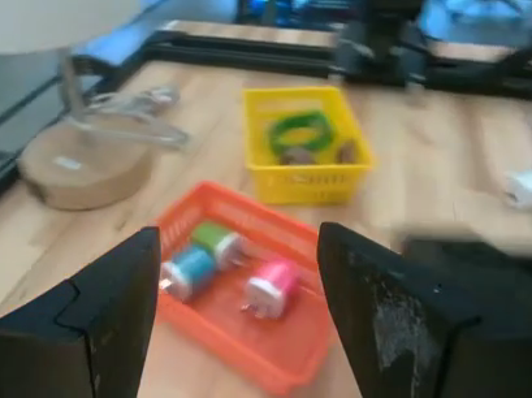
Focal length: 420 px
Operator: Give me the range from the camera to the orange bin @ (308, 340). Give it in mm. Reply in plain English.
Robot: The orange bin @ (308, 340) sits 305 millimeters from the camera.
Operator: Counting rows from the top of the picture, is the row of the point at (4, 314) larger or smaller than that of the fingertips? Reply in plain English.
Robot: The row number is larger for the point at (4, 314).
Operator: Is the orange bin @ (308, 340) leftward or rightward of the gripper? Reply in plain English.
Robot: To line up with the orange bin @ (308, 340), the gripper must shift right.
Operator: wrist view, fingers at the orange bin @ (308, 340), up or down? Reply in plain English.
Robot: In the wrist camera image, pointing straight at the orange bin @ (308, 340) requires the gripper to move down.
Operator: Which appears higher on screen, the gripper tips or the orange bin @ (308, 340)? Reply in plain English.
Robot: The gripper tips are higher in the shot.
